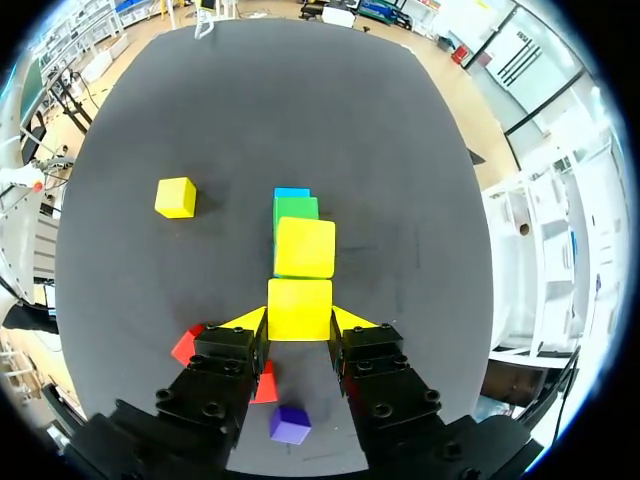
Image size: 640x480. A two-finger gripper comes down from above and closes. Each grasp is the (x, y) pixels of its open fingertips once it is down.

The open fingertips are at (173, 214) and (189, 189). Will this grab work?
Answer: No

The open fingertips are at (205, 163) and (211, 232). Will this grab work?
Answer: No

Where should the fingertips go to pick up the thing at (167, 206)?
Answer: [[177, 238], [184, 169]]

